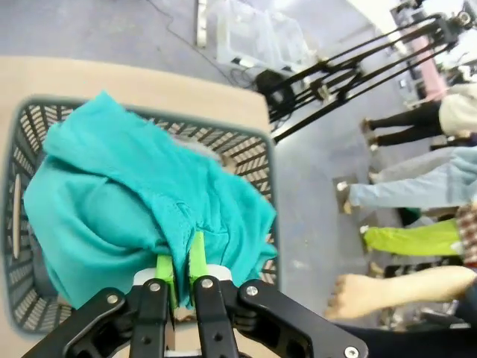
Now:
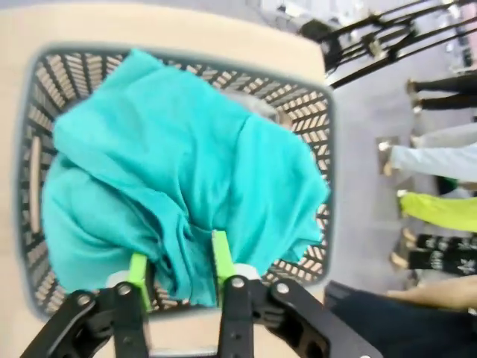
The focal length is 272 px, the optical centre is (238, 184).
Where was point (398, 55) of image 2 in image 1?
[347, 97]
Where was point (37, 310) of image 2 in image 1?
[17, 327]
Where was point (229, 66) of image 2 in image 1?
[177, 118]
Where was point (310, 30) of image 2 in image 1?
[264, 79]
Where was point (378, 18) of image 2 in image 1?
[326, 63]
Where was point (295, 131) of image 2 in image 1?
[240, 173]
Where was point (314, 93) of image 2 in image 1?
[253, 138]
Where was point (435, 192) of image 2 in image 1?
[399, 223]
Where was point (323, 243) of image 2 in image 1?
[273, 268]
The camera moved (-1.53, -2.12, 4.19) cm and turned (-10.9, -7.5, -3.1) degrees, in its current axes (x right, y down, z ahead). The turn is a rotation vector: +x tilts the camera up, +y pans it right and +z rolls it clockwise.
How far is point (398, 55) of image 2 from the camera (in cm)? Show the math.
In image 1: (347, 97)
Lens distortion: too large to triangulate
Depth ≈ 88.5 cm
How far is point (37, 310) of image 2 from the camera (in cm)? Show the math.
In image 1: (17, 327)
Lens distortion: too large to triangulate
Depth ≈ 15.5 cm
